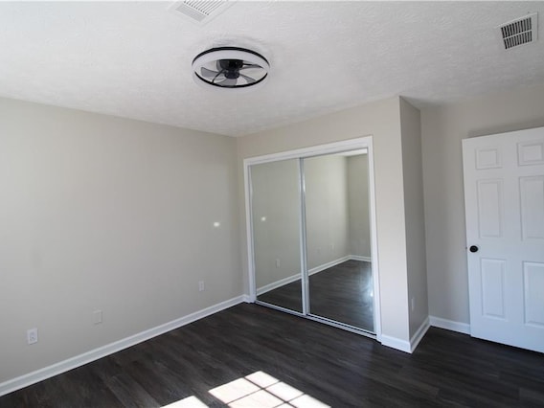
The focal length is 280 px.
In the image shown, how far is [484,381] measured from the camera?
87.2 inches

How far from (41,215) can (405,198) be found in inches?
134

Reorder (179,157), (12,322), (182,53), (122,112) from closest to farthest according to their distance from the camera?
1. (182,53)
2. (12,322)
3. (122,112)
4. (179,157)

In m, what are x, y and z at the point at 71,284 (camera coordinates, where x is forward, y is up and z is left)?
(2.70, -0.78, 1.94)

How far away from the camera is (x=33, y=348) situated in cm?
248

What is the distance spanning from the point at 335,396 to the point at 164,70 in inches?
109

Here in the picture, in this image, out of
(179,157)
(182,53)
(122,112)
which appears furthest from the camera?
(179,157)

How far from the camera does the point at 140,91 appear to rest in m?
2.38

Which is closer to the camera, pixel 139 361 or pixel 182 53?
pixel 182 53

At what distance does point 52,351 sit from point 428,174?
424 centimetres

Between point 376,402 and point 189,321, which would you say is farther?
point 189,321

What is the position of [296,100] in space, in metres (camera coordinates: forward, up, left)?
(2.71, 1.02, -0.24)

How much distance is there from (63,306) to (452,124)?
4383 millimetres

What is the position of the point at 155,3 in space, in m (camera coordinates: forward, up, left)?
(1.32, 0.95, 0.55)

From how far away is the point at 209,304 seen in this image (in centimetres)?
382

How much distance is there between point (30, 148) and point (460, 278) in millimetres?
4460

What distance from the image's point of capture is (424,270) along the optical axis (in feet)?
10.4

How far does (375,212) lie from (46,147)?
3.23 m

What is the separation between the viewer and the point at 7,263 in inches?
93.3

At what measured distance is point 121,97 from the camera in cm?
249

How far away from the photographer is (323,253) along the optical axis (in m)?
3.67

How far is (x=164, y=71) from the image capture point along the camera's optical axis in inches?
79.6

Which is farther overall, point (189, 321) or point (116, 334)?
point (189, 321)
